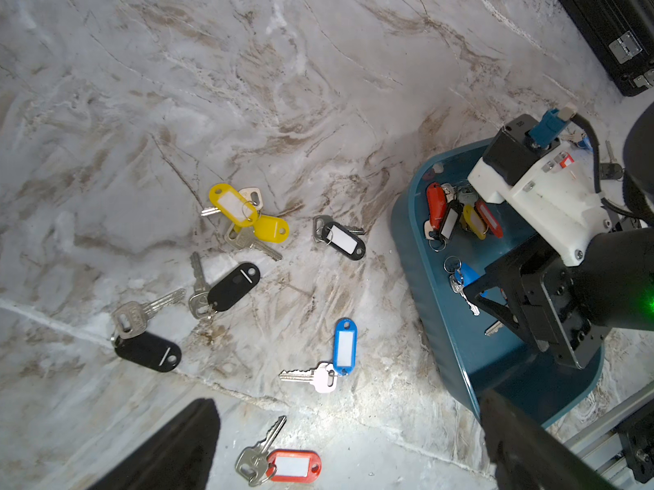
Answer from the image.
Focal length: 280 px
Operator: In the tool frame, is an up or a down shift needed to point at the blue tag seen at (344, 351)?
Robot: down
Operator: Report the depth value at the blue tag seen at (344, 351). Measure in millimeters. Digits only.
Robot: 260
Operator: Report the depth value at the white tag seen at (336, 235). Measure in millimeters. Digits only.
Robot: 269
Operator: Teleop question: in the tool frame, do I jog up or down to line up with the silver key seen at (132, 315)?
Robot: down
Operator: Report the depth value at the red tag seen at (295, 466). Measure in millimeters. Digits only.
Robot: 239
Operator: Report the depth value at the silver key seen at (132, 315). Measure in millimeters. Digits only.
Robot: 218
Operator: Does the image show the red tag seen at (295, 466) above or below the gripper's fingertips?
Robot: below
